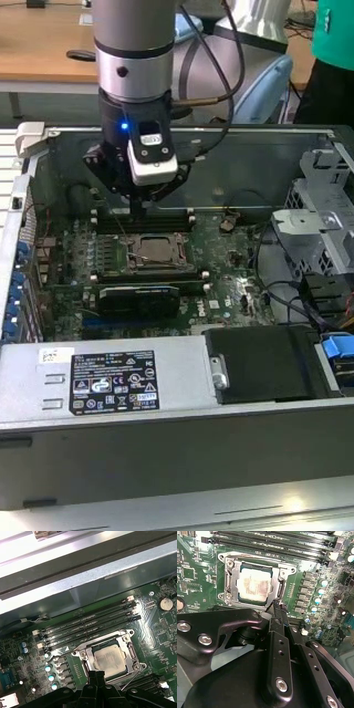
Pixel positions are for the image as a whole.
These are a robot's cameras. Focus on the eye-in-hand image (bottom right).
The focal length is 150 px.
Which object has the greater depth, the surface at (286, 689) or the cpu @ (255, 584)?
The cpu @ (255, 584).
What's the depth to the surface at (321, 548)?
18.0 cm.
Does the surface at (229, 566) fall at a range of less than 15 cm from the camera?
No.
